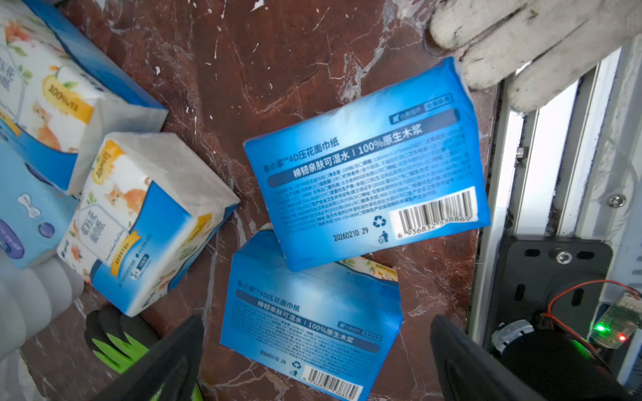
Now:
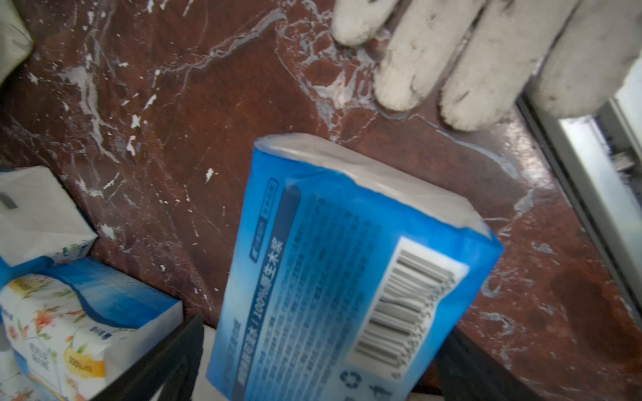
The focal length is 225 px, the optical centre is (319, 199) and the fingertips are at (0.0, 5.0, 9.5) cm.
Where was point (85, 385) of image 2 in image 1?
[62, 123]
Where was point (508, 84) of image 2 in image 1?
[503, 68]
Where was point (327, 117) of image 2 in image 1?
[387, 19]
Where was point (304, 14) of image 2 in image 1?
out of view
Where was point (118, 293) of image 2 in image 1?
[101, 63]
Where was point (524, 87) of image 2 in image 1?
[508, 76]
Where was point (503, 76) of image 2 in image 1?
[503, 62]
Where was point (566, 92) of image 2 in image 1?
[524, 92]
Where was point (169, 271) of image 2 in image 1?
[163, 77]
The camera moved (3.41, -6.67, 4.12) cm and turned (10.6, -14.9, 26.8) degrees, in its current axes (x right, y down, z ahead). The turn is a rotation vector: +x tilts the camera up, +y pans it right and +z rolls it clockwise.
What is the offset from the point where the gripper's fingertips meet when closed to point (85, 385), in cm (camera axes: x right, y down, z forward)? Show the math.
In image 1: (62, 123)
Lens distortion: small, but non-square pixels can throw off triangulation
Estimated depth ≈ 16.2 cm
Right of the camera ≈ -16.9 cm
Down from the camera ≈ 12.6 cm
Offset = (right, down, depth) - fingertips = (-16.9, 12.6, 16.2) - (0.0, 5.0, 9.5) = (-16.9, 7.6, 6.7) cm
If I closed now, would that point be between the fingertips? no
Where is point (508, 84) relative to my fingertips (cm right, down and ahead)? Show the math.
In image 1: (503, 68)
Lens distortion: small
With the camera's turn undone = (503, 68) rotated by (-10.6, 14.9, -26.8) degrees = (502, 9)
Shift in y = 9 - 84 = -75 px
Pixels from centre = 9 - 199 = -190 px
Depth = (focal length * move down - pixels from centre * move ahead) / shift = (225 * (-6.67) - (-190) * 4.12) / (-75) = (-1500.75 - (-782.8)) / (-75) = -717.95 / (-75) = 9.6 cm
Right of the camera ≈ 8.1 cm
Down from the camera ≈ -4.6 cm
Offset = (right, down, depth) - fingertips = (8.1, -4.6, 9.6) - (0.0, 5.0, 9.5) = (8.1, -9.6, 0.1) cm
If I closed now, would that point be between the fingertips? no
